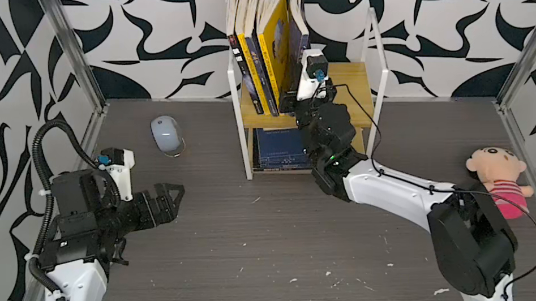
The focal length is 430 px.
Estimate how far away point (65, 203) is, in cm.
60.6
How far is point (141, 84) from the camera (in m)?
1.24
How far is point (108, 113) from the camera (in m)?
1.23
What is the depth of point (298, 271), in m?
0.92
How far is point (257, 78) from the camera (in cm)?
84.4
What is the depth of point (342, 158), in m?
0.75
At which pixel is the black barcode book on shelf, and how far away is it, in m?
(236, 43), 0.783 m
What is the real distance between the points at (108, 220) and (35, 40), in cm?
54.6
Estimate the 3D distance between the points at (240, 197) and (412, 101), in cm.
58.2
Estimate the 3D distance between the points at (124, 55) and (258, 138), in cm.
44.5
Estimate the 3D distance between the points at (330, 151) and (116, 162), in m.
0.36
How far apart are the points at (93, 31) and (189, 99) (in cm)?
30.8
